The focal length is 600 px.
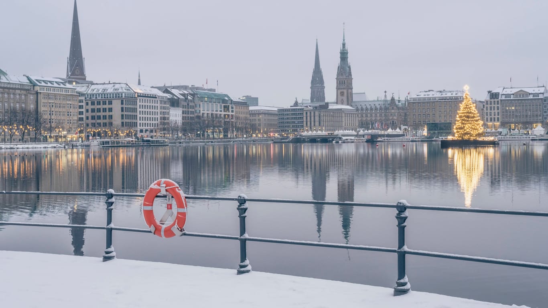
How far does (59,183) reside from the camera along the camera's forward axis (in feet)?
140

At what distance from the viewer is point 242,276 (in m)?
9.62

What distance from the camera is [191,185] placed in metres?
40.4

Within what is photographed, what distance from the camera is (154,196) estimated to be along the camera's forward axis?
9.26 m

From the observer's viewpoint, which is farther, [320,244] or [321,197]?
[321,197]

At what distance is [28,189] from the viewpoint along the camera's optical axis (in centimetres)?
3794

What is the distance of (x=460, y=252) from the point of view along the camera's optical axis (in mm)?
16828

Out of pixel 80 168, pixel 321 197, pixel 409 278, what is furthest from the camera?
pixel 80 168

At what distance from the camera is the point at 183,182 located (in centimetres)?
4288

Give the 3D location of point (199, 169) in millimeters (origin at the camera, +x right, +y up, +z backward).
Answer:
(-7072, -1514, -56875)

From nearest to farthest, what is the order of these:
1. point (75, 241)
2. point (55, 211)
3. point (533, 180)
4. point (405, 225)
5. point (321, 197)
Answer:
point (405, 225), point (75, 241), point (55, 211), point (321, 197), point (533, 180)

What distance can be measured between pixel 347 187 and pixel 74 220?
62.1 feet

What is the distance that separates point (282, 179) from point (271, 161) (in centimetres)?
2763

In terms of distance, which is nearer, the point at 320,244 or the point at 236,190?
the point at 320,244

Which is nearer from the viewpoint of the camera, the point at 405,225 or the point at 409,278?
the point at 405,225

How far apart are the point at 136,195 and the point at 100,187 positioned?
30.1 m

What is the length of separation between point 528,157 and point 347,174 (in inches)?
1341

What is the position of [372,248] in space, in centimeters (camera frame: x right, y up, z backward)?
(142, -137, -862)

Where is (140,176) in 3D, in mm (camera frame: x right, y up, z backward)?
(-11078, -1849, -49438)

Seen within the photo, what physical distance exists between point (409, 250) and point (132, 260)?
198 inches

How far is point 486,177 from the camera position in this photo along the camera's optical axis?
143 ft

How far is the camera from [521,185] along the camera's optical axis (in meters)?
37.1

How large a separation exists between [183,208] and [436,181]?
34262mm
